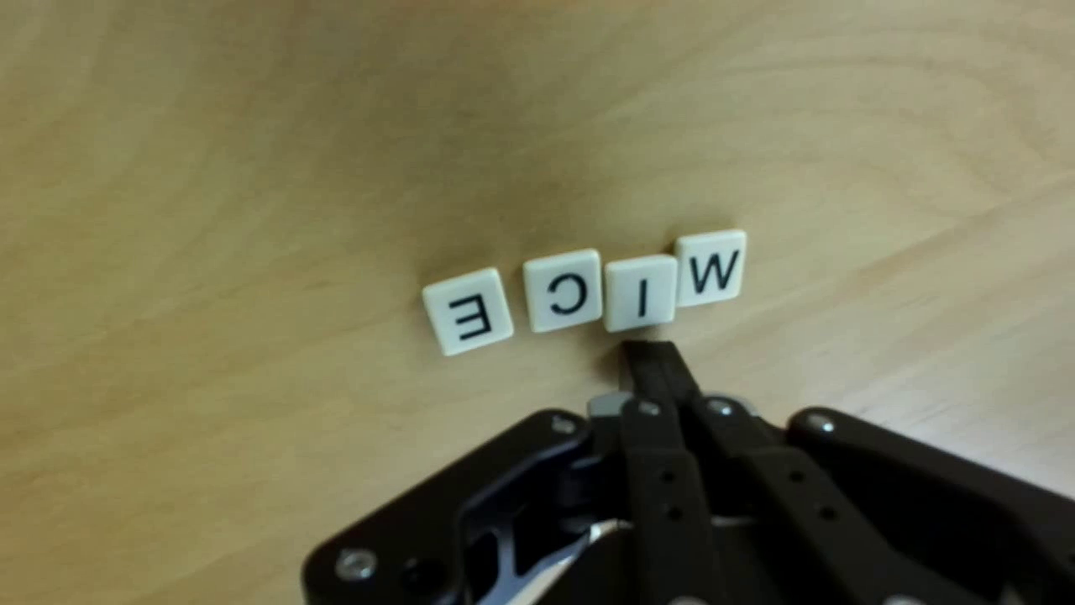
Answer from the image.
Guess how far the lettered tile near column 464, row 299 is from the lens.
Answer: 144 millimetres
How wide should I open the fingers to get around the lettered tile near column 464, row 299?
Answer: 18 millimetres
